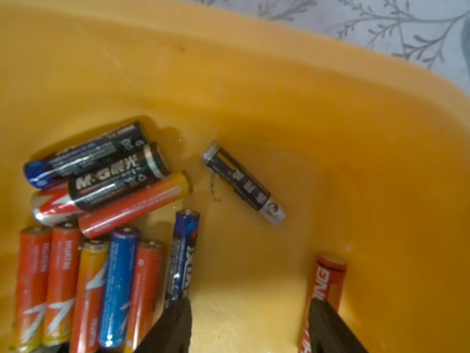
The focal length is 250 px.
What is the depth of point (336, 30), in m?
0.116
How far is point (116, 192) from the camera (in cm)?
9.2
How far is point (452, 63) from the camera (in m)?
0.126
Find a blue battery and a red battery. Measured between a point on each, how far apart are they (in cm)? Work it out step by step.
Blue battery: pixel (124, 236), depth ≈ 9.4 cm
Red battery: pixel (34, 237), depth ≈ 8.8 cm
Gap across the image ≈ 3.0 cm
Depth gap = 9.4 - 8.8 = 0.6 cm
Distance = √(gap across the image² + depth gap²) = √(3.0² + 0.6²) = 3.1 cm
